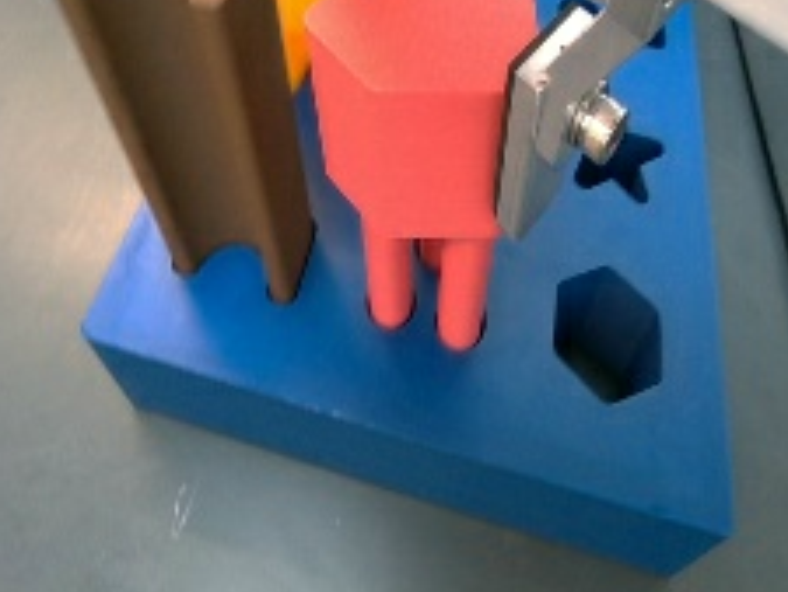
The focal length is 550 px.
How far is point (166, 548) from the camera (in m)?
0.211
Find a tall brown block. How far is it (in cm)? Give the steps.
Position in the image: (166, 1)
Endpoints: (105, 106), (285, 76)
Span in pixels = sqrt((285 - 105)^2 + (106 - 76)^2) = 182 px
Actual span ≈ 5.0 cm
Depth = focal length * actual span / span in pixels = 550 * 5.0 / 182 = 15.1 cm
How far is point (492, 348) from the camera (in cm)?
19.8
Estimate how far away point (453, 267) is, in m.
0.171
